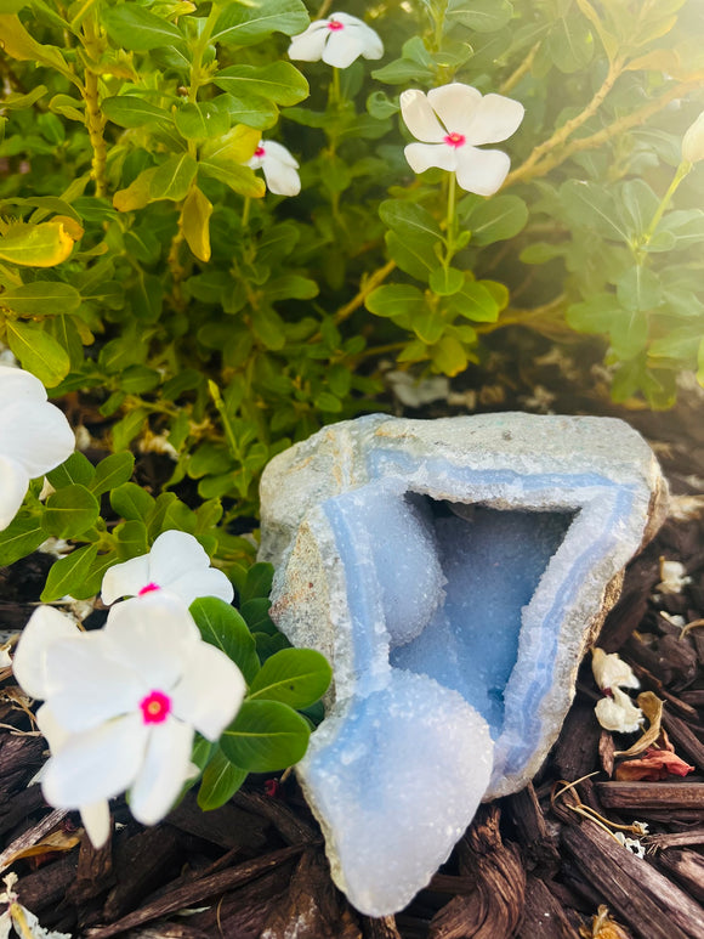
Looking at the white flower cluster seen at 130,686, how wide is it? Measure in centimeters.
about 4.5 centimeters
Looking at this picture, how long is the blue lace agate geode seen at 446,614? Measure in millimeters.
about 131 millimeters
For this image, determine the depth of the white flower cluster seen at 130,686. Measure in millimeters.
about 244 millimeters
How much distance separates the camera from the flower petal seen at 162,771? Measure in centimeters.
about 23.5 centimeters
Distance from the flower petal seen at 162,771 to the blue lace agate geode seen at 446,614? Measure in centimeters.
about 11.5 centimeters
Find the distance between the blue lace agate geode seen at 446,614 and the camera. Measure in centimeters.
about 32.9 centimeters
